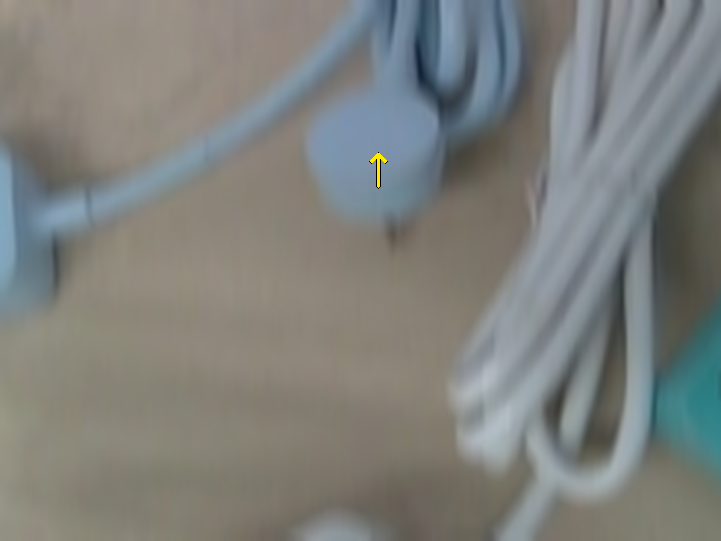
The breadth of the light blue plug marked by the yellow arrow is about 3.3 centimeters.
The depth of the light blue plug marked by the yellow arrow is 29.7 centimeters.
